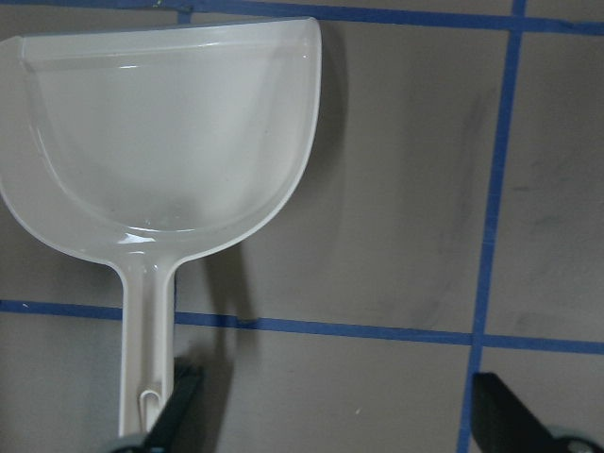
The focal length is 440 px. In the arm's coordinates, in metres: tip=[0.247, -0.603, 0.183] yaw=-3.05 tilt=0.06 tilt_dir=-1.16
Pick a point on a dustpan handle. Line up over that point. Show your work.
Dustpan handle: pixel (147, 321)
Going straight down, the gripper lands at: (326, 291)
Error right in the picture ≈ -0.113 m
Error up in the picture ≈ -0.003 m
Picture right, in the arm's axes = (cos(yaw), sin(yaw)) = (cos(-3.05), sin(-3.05)) = (-0.996, -0.091)
Picture up, in the arm's axes = (-sin(yaw), cos(yaw)) = (0.091, -0.996)
Move = error right × picture right + error up × picture up = -0.113 × (-0.996, -0.091) + (-0.003) × (0.091, -0.996) = (0.112, 0.013) m
Target = tip + move = (0.247, -0.603) + (0.112, 0.013) = (0.359, -0.590) m
Length of the move = √(0.112² + 0.013²) = 0.113 m
Lined up to begin with (within 0.02 m)? 0.113 ≥ 0.02, so no
